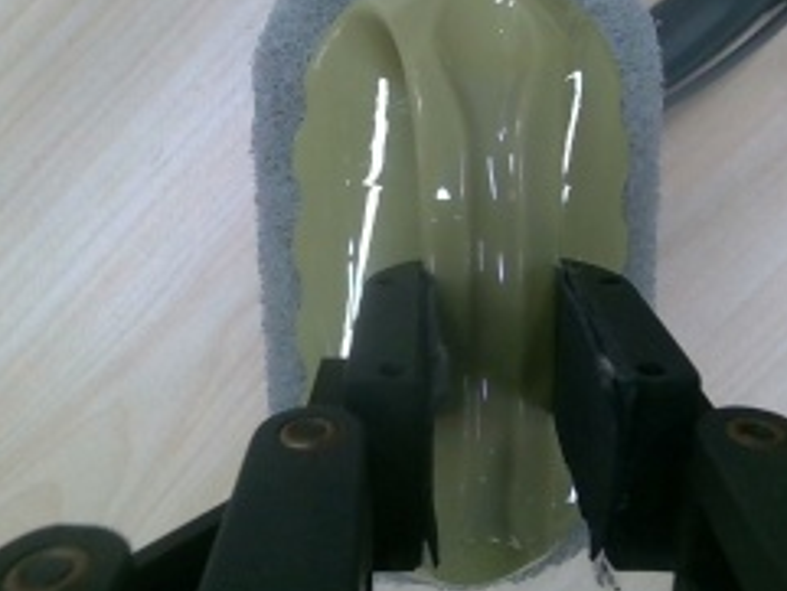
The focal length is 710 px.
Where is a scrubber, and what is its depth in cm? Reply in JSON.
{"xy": [455, 135], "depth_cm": 9.9}
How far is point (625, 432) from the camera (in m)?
0.076
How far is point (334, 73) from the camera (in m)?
0.111
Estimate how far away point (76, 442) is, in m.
0.265
